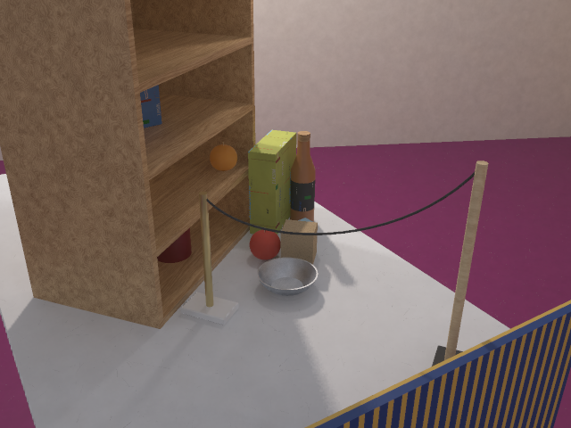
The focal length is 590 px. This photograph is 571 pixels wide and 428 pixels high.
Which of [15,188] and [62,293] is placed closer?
[15,188]

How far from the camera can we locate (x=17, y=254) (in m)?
1.321

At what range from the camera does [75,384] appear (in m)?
0.953

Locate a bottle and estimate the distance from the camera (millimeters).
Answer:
(302,181), 1401 millimeters

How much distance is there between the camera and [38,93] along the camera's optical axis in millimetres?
951

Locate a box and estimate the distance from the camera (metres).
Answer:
[270, 179], 1.338 metres

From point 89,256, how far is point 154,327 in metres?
0.176

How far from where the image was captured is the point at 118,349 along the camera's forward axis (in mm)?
1033

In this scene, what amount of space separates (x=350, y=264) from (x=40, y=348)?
2.104 ft

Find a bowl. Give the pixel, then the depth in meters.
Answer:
[287,275], 1.239 meters

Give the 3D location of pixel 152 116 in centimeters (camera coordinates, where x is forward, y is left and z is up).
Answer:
(116.6, 26.4, 19.4)

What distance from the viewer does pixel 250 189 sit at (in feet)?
4.480

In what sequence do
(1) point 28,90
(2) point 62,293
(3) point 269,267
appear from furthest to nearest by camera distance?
(3) point 269,267 → (2) point 62,293 → (1) point 28,90

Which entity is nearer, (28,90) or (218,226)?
(28,90)

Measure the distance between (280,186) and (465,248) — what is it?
598mm

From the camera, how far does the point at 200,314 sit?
1106mm

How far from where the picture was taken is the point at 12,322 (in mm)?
1099

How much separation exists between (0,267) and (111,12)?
2.281 ft

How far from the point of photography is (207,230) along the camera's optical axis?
1.049 m

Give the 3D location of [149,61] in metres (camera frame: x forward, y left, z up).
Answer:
(1.038, 0.240, 0.270)
